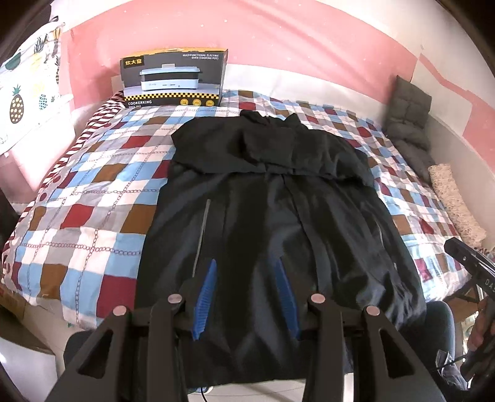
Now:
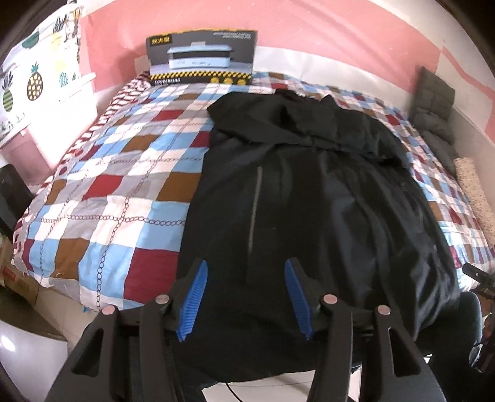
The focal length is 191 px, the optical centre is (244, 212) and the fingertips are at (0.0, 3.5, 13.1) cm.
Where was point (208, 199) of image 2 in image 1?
[160, 233]
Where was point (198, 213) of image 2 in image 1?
[152, 246]
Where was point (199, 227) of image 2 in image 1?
[151, 259]
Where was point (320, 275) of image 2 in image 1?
[255, 304]
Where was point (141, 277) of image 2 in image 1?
[109, 299]
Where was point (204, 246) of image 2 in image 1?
[155, 276]
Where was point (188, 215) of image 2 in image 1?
[144, 247]
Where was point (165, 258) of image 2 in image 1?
[126, 284]
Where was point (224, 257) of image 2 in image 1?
[171, 286]
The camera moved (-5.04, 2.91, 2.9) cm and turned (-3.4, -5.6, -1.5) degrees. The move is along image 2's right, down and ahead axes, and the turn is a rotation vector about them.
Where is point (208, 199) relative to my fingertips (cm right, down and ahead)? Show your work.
In image 1: (160, 233)
Lens distortion: too large to triangulate
Depth ≈ 23.4 cm
Right of the camera = (x - centre x) · depth / focal length = (208 - 244) · 23.4 / 191 = -4.4 cm
Down from the camera = (y - centre y) · depth / focal length = (199 - 212) · 23.4 / 191 = -1.6 cm
From the fingertips = (right, down, depth) - fingertips = (-4.4, -1.6, 23.4) - (0.0, 3.5, 13.1) = (-4.4, -5.1, 10.3) cm
Between the fingers? no
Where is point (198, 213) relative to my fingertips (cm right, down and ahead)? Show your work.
In image 1: (152, 246)
Lens distortion: too large to triangulate
Depth ≈ 22.2 cm
Right of the camera ≈ -5.5 cm
Down from the camera ≈ 0.1 cm
From the fingertips = (right, down, depth) - fingertips = (-5.5, 0.1, 22.2) - (0.0, 3.5, 13.1) = (-5.5, -3.4, 9.1) cm
Between the fingers? no
